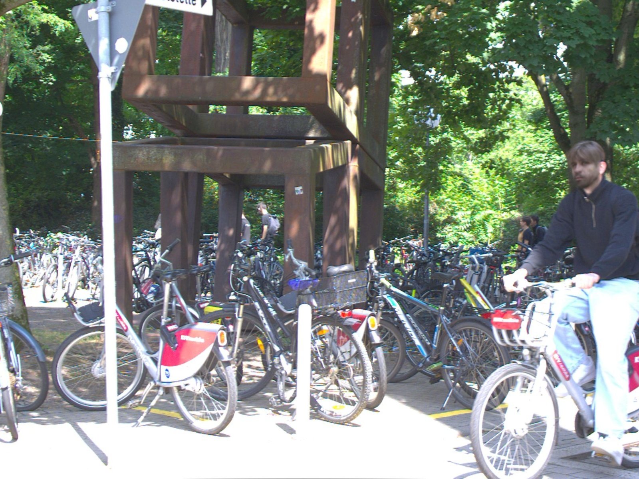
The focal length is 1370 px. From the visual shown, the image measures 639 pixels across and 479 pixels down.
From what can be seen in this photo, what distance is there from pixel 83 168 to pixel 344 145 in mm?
27246

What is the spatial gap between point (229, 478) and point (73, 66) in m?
34.9

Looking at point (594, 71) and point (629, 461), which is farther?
point (594, 71)

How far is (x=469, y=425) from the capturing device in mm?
9303

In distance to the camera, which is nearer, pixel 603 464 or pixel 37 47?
pixel 603 464

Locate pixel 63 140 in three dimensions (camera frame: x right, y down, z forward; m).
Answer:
(-7.42, -2.86, 39.52)

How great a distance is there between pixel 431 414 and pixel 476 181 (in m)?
30.7

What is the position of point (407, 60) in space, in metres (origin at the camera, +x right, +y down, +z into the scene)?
(1.39, -2.82, 21.67)

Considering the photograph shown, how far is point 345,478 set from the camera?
24.7 feet

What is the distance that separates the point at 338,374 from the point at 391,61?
32.1ft

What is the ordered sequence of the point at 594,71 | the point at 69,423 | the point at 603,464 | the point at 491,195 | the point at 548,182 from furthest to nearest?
the point at 491,195 > the point at 548,182 > the point at 594,71 > the point at 69,423 > the point at 603,464

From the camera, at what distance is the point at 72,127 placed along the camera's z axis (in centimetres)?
4426

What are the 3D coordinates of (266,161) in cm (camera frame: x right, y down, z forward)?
(-53, -78, 1362)

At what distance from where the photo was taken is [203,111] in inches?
637

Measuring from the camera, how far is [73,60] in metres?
37.3

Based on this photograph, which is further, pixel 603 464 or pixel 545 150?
pixel 545 150

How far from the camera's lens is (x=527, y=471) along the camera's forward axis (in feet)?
26.0

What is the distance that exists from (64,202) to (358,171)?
2987 centimetres

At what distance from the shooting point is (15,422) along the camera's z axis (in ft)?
27.2

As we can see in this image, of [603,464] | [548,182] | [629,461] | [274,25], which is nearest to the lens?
[629,461]

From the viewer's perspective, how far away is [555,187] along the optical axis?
3958 cm

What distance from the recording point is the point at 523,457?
27.4 ft

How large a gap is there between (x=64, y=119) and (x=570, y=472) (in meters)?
35.3
